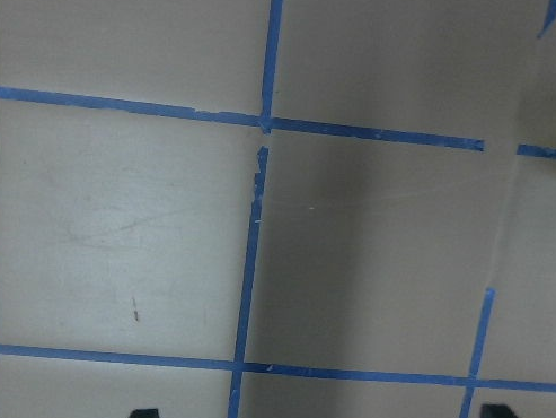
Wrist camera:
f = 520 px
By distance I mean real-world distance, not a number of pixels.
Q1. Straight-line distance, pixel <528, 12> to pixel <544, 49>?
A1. approximately 3.5cm

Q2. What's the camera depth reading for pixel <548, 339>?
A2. approximately 53.0cm

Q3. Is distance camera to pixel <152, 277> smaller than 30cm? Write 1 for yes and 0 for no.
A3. 0

